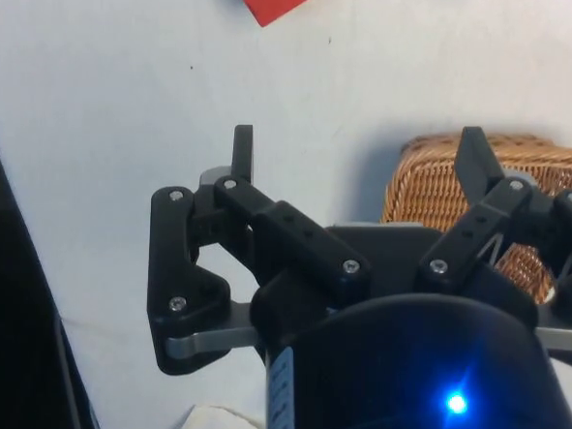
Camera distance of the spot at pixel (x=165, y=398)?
~78.1 centimetres.
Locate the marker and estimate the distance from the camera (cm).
There isn't a marker in this view.
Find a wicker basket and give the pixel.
(x=437, y=185)
